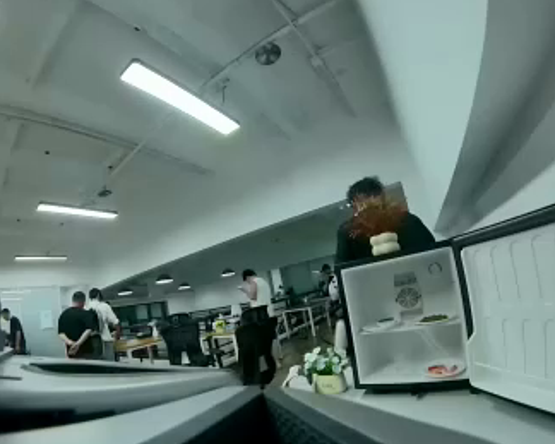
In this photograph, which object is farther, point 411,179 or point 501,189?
point 411,179

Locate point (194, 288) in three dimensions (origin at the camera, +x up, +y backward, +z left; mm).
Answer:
(-1330, -4963, 1692)

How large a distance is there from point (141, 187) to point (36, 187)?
1.779 m

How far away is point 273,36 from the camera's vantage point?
5.940 ft

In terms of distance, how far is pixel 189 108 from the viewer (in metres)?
2.158

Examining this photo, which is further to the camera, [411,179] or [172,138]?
[172,138]

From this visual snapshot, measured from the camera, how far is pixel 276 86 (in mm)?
2648

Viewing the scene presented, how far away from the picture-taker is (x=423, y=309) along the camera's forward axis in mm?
894

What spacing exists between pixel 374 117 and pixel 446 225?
1.701 meters

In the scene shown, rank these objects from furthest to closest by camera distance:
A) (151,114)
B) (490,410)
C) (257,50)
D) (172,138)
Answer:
1. (172,138)
2. (151,114)
3. (257,50)
4. (490,410)

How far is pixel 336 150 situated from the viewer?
3.271 meters

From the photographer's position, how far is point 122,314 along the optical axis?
4.582 meters

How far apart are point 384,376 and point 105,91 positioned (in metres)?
3.140

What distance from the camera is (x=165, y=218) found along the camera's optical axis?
185.89 inches

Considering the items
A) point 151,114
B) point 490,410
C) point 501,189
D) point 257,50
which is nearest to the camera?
point 490,410

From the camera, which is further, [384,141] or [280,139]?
[280,139]

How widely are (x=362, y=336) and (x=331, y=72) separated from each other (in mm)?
2400

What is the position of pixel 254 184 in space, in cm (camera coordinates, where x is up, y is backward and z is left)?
(56.5, -386.6, 34.1)

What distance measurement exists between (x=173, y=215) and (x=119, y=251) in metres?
1.714

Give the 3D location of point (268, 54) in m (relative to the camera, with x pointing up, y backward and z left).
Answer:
(1.265, -1.825, 0.062)

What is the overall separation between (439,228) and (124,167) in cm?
406.3

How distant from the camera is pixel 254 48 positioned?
1.869 m

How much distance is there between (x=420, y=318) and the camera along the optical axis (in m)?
0.889
